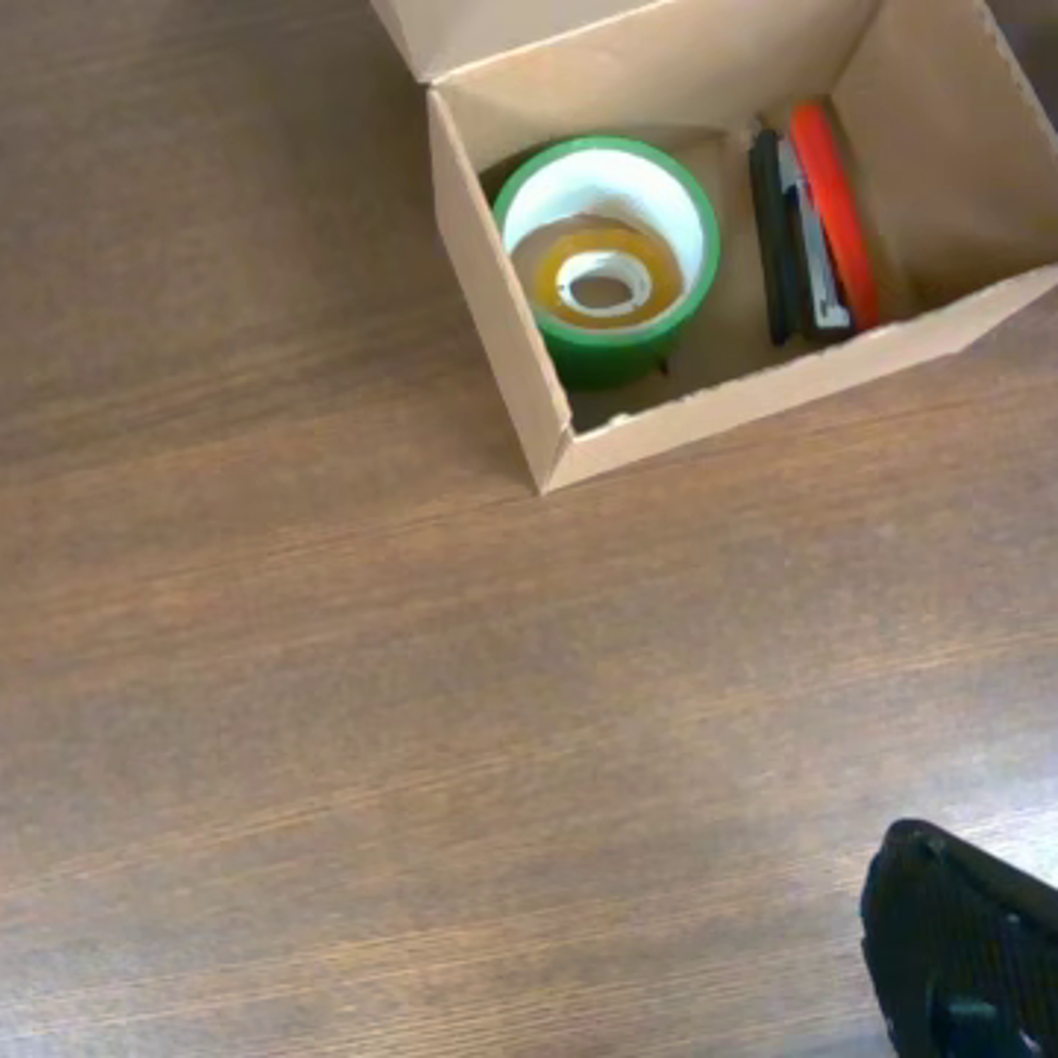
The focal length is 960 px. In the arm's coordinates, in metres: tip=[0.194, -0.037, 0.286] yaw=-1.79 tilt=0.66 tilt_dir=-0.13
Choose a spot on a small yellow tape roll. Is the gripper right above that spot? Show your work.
Small yellow tape roll: pixel (606, 239)
Going straight down, the gripper lands at: (457, 760)
Offset right in the image ≈ 0.064 m
Offset up in the image ≈ 0.219 m
Image right, in the arm's axes = (cos(yaw), sin(yaw)) = (cos(-1.79), sin(-1.79)) = (-0.217, -0.976)
Image up, in the arm's axes = (-sin(yaw), cos(yaw)) = (0.976, -0.217)
Move = offset right × image right + offset up × image up = 0.064 × (-0.217, -0.976) + 0.219 × (0.976, -0.217) = (0.200, -0.110) m
Goal = tip + move = (0.194, -0.037) + (0.200, -0.110) = (0.394, -0.147) m
Distance to move = √(0.200² + (-0.110)²) = 0.228 m
Lined up (within 0.02 m)? 0.228 ≥ 0.02, so no
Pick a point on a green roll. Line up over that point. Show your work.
Green roll: pixel (601, 177)
Going straight down, the gripper lands at: (457, 760)
Offset right in the image ≈ 0.059 m
Offset up in the image ≈ 0.232 m
Image right, in the arm's axes = (cos(yaw), sin(yaw)) = (cos(-1.79), sin(-1.79)) = (-0.217, -0.976)
Image up, in the arm's axes = (-sin(yaw), cos(yaw)) = (0.976, -0.217)
Move = offset right × image right + offset up × image up = 0.059 × (-0.217, -0.976) + 0.232 × (0.976, -0.217) = (0.214, -0.108) m
Goal = tip + move = (0.194, -0.037) + (0.214, -0.108) = (0.408, -0.145) m
Distance to move = √(0.214² + (-0.108)²) = 0.240 m
Already lined up (within 0.02 m)? 0.240 ≥ 0.02, so no
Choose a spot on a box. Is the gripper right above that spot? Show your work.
Box: pixel (665, 72)
Going straight down, the gripper lands at: (457, 760)
Offset right in the image ≈ 0.084 m
Offset up in the image ≈ 0.272 m
Image right, in the arm's axes = (cos(yaw), sin(yaw)) = (cos(-1.79), sin(-1.79)) = (-0.217, -0.976)
Image up, in the arm's axes = (-sin(yaw), cos(yaw)) = (0.976, -0.217)
Move = offset right × image right + offset up × image up = 0.084 × (-0.217, -0.976) + 0.272 × (0.976, -0.217) = (0.247, -0.141) m
Goal = tip + move = (0.194, -0.037) + (0.247, -0.141) = (0.441, -0.178) m
Distance to move = √(0.247² + (-0.141)²) = 0.284 m
Lined up (within 0.02 m)? 0.284 ≥ 0.02, so no
